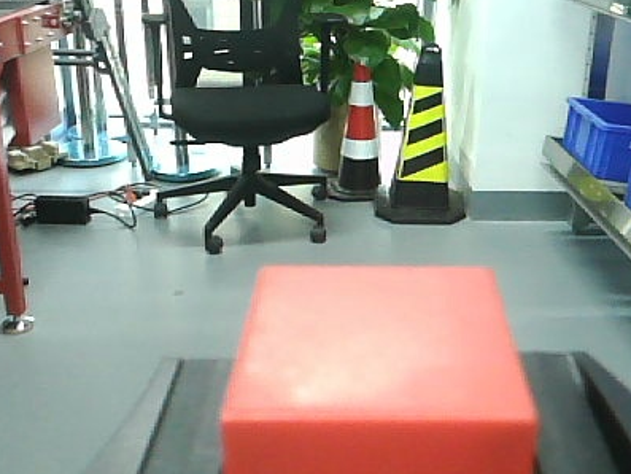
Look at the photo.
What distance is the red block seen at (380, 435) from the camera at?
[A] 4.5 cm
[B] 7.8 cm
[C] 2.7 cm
B
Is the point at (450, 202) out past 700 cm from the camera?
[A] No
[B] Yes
A
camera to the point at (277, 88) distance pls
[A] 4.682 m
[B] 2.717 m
B
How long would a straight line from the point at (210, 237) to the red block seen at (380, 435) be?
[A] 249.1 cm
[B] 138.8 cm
A
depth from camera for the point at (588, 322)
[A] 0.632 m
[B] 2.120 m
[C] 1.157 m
B
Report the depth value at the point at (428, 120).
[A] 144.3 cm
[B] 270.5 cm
B
